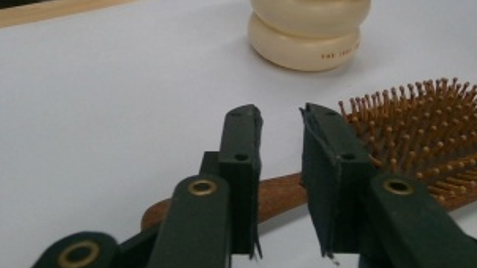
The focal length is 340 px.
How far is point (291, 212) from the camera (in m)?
0.19
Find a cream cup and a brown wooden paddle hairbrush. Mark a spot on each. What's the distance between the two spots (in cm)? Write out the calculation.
Cream cup: at (302, 54), depth ≈ 28.0 cm
Brown wooden paddle hairbrush: at (436, 128), depth ≈ 20.8 cm
Difference across the image ≈ 9.1 cm
Depth difference = 28.0 − 20.8 = 7.2 cm
Distance = √(difference across the image² + depth difference²) = √(9.1² + 7.2²) = 11.6 cm
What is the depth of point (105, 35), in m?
0.33
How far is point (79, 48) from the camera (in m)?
0.31
